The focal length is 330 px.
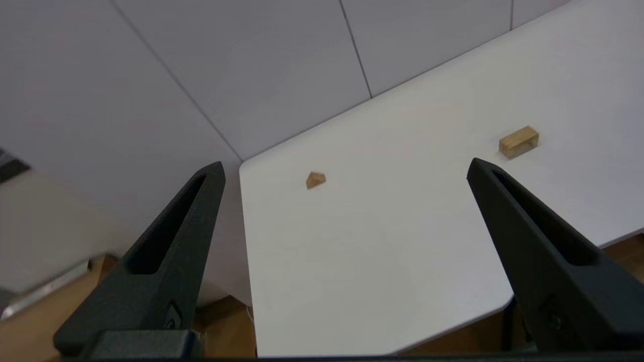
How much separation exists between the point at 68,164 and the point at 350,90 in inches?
28.79

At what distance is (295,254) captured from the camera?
0.655 m

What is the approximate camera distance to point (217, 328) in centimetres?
147.1

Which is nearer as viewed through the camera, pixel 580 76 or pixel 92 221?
pixel 580 76

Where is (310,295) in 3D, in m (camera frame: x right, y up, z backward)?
(-0.030, -0.199, -0.586)

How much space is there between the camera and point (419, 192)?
2.088ft

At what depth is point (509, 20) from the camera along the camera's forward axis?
826 millimetres

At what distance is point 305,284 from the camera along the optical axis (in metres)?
0.604

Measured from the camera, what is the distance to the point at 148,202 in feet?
3.093

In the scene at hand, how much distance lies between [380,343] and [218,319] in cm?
122.6

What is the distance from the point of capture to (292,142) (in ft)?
2.903

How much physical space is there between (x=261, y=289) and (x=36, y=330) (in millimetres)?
897

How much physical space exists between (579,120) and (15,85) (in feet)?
3.585

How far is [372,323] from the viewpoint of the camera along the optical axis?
1.699ft

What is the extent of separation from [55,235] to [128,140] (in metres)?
0.504

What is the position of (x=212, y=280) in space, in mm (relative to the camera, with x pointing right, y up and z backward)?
(-465, -384, -1309)

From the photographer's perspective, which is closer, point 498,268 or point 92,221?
point 498,268

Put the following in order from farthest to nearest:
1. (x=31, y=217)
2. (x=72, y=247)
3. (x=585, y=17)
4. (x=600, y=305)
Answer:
1. (x=72, y=247)
2. (x=31, y=217)
3. (x=585, y=17)
4. (x=600, y=305)

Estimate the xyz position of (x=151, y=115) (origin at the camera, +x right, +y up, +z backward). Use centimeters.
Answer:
(-41.2, 16.4, -75.6)

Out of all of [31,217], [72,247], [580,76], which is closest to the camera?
[580,76]

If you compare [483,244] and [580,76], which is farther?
[580,76]

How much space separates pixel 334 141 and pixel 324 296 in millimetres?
398

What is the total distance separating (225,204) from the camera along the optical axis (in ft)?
3.345
